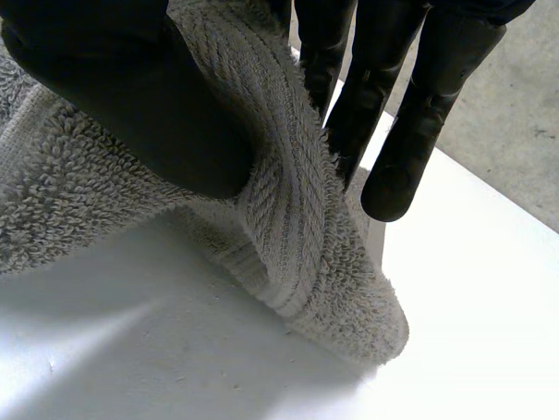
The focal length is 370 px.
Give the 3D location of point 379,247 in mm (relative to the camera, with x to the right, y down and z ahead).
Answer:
(79, 30, 292)

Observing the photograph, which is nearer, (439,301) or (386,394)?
(386,394)

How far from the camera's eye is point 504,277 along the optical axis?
0.369 meters

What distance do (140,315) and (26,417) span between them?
53mm

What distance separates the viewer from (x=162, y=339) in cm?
15.8

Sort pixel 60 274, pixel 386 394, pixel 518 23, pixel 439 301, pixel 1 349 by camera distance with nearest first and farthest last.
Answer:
1. pixel 1 349
2. pixel 60 274
3. pixel 386 394
4. pixel 439 301
5. pixel 518 23

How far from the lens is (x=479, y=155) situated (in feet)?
2.021

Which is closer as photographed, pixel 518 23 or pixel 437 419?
pixel 437 419

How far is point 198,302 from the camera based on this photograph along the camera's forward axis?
177 millimetres

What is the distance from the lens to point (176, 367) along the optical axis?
152 millimetres

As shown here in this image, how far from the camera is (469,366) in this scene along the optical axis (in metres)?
0.240

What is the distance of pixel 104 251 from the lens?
175 mm

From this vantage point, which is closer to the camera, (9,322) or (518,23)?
(9,322)

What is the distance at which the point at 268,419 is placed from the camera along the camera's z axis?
15.4cm

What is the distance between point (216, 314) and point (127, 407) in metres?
0.056

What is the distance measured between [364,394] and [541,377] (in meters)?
0.173

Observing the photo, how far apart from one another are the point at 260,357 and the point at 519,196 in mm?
603

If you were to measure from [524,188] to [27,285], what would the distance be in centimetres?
68.3

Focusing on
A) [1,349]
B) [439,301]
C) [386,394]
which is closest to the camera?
[1,349]

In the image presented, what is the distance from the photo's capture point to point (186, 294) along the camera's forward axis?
178mm

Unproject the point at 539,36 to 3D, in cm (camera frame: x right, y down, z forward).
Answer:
(37.3, -24.9, 52.7)

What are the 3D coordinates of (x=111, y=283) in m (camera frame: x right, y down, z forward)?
(-0.077, 0.034, 0.165)

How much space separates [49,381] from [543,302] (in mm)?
430
